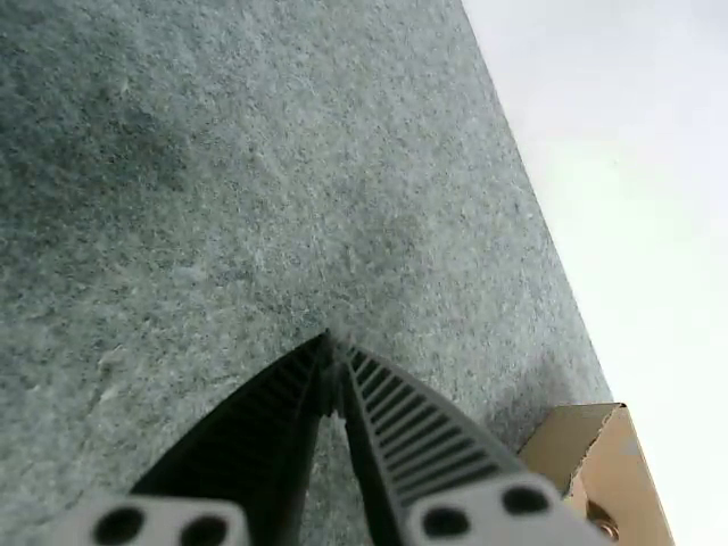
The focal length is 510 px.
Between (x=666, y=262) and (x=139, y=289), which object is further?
(x=666, y=262)

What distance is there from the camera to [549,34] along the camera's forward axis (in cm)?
42.9

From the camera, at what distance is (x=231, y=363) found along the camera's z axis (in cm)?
21.6

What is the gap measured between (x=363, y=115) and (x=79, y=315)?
0.648 ft

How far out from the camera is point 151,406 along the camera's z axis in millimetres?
191

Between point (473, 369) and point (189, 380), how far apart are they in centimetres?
19.2

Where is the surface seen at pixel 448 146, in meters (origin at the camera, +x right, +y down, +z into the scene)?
(0.061, -0.091, 0.371)

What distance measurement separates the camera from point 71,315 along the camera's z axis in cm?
17.9

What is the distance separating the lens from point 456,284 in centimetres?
33.9

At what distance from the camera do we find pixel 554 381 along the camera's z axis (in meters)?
0.407

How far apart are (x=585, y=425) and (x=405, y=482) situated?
0.314 metres

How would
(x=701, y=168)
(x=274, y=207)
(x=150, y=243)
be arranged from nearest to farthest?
(x=150, y=243)
(x=274, y=207)
(x=701, y=168)

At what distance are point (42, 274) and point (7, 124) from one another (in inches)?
2.12

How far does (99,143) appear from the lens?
0.649 feet

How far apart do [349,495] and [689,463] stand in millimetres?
401

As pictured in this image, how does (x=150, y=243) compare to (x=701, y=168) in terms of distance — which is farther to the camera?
(x=701, y=168)

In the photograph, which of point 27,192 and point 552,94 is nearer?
point 27,192

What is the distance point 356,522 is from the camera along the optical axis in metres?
0.244

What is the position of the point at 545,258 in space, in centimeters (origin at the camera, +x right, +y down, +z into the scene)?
(15.6, -1.2, 44.3)

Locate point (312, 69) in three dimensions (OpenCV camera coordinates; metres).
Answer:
(-0.029, -0.113, 0.288)

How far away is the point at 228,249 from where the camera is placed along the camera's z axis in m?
0.226

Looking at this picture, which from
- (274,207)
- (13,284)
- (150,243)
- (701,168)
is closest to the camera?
(13,284)

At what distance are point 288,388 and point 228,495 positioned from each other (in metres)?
0.033
